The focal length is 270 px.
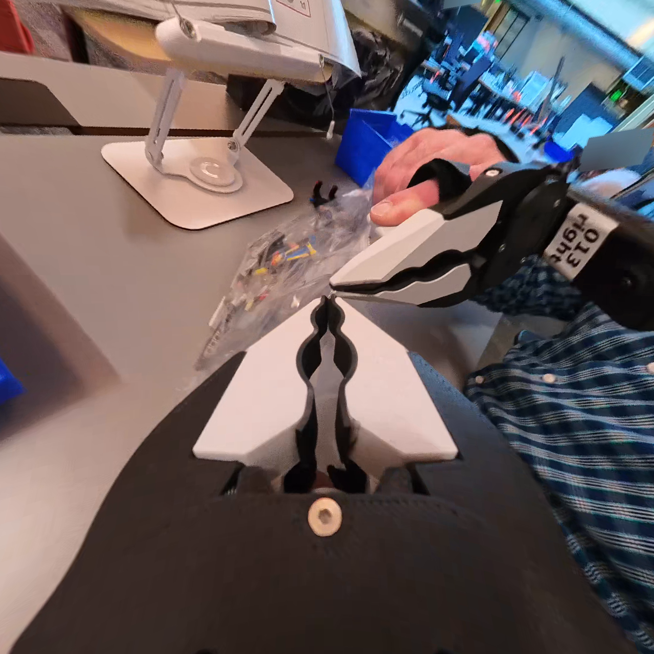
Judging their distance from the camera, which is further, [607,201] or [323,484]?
[323,484]

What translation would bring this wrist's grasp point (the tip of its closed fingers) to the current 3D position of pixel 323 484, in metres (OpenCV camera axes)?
(-0.003, 0.157, 0.095)

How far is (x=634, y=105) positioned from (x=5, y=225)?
739.2 cm

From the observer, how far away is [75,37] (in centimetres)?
133.7

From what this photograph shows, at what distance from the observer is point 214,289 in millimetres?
310

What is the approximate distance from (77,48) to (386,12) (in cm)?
178.5

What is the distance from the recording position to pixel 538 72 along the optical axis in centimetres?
471.4

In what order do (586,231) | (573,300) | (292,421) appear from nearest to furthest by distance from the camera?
(292,421) → (586,231) → (573,300)

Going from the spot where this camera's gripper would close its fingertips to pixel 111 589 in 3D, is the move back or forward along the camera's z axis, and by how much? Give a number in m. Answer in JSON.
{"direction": "back", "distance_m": 0.111}

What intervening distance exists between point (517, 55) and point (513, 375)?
23.518 feet

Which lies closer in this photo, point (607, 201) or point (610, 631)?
point (610, 631)

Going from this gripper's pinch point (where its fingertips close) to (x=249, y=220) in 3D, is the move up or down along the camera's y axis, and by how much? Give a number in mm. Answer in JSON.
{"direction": "up", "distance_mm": 139}

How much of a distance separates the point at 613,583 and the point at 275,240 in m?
0.38

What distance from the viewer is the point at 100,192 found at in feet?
1.03

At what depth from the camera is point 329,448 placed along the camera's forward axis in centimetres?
27.0

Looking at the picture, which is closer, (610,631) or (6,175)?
(610,631)

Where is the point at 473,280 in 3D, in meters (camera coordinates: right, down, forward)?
(0.102, -0.032, 0.192)

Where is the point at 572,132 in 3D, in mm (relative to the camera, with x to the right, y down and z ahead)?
(4049, -3216, 4533)

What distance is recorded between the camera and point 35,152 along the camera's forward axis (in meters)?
0.31

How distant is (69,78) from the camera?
396 mm

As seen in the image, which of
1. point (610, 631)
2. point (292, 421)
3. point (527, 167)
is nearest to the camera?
point (610, 631)

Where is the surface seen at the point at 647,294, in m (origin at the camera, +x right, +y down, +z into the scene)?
(0.162, -0.016, 0.139)

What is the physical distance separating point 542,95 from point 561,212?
716.7 centimetres

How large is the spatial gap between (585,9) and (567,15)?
212 mm

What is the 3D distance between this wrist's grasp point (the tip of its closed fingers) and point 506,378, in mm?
288

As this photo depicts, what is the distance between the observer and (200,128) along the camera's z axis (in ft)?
1.53

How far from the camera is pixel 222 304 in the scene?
30.2 cm
